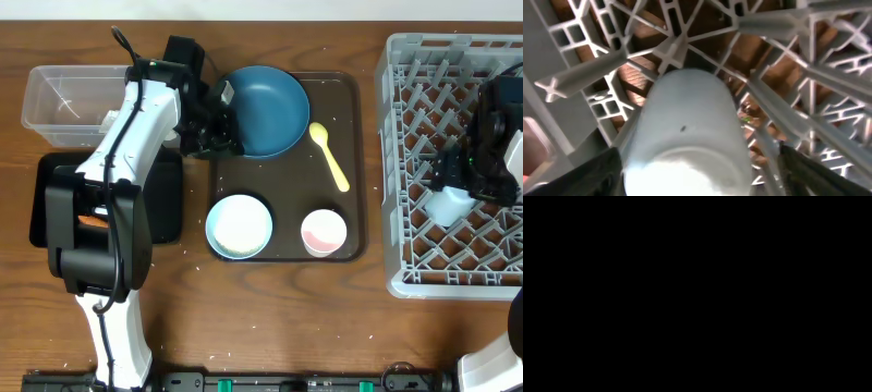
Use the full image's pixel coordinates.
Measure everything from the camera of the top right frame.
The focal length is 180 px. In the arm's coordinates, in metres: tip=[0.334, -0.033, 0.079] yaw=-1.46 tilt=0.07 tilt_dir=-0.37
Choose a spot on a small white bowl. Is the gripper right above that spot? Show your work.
Small white bowl: at (687, 125)
Spot straight below the gripper: (693, 105)
Offset right in the picture ≈ -0.004 m
Offset up in the picture ≈ 0.027 m (measured in the arm's xy plane; from this camera angle, the point appears below the landing spot)
Picture right, in the arm's axes = (cos(yaw), sin(yaw)) = (cos(-1.46), sin(-1.46)) = (0.111, -0.994)
Picture up, in the arm's axes = (-sin(yaw), cos(yaw)) = (0.994, 0.111)
Move = offset right · picture right + offset up · picture up = -0.004 · (0.111, -0.994) + 0.027 · (0.994, 0.111) = (0.026, 0.007) m
Goal = tip + move = (0.334, -0.033) + (0.026, 0.007) = (0.360, -0.026) m
Distance to move = √(0.026² + 0.007²) = 0.027 m
Lined up (within 0.02 m)? 0.027 ≥ 0.02, so no
